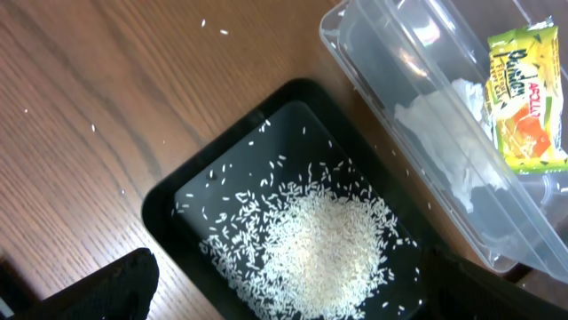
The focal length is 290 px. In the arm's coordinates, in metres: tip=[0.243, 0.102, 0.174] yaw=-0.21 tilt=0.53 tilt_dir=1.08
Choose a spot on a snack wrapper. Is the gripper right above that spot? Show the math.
Snack wrapper: pixel (524, 87)
Spot straight below the gripper: (254, 205)
Error right in the image ≈ 0.234 m
Error up in the image ≈ 0.109 m
Image right, in the arm's axes = (cos(yaw), sin(yaw)) = (cos(-0.21), sin(-0.21)) = (0.978, -0.208)
Image up, in the arm's axes = (-sin(yaw), cos(yaw)) = (0.208, 0.978)
Move = error right * image right + error up * image up = 0.234 * (0.978, -0.208) + 0.109 * (0.208, 0.978) = (0.252, 0.058) m
Target = tip + move = (0.243, 0.102) + (0.252, 0.058) = (0.495, 0.160) m
Distance to move = sqrt(0.252^2 + 0.058^2) = 0.259 m
Lined up (within 0.02 m)? 0.259 >= 0.02, so no
